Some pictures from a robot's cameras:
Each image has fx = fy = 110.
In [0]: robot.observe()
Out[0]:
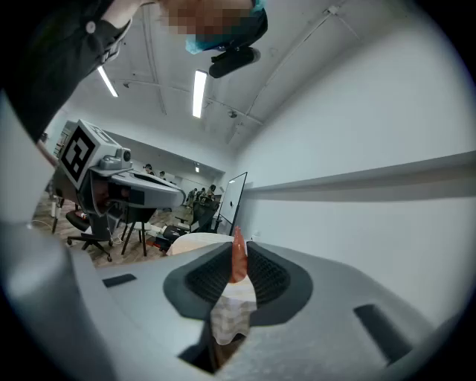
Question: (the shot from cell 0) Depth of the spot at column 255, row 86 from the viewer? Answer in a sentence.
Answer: The distance between the lens and the spot at column 255, row 86 is 1.60 m.

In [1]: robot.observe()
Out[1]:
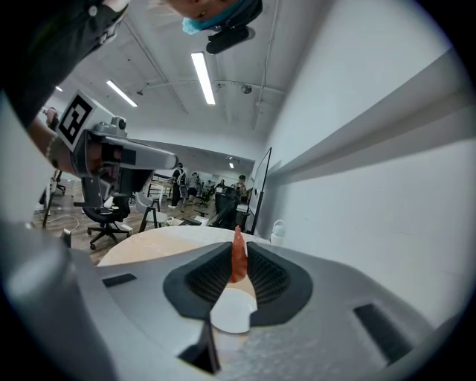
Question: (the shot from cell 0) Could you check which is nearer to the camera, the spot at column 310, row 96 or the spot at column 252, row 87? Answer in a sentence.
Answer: Of the spot at column 310, row 96 and the spot at column 252, row 87, the one in front from the camera's view is the spot at column 310, row 96.

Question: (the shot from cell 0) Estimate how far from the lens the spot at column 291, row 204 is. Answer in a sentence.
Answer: The camera sees the spot at column 291, row 204 at a depth of 1.16 m.

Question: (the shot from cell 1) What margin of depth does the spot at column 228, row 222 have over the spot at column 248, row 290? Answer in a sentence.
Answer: The extra depth of the spot at column 228, row 222 over the spot at column 248, row 290 is 1.44 m.

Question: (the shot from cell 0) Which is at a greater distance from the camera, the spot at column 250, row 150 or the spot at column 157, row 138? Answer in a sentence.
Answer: Between the spot at column 157, row 138 and the spot at column 250, row 150, the one that lies farther from the camera is the spot at column 157, row 138.

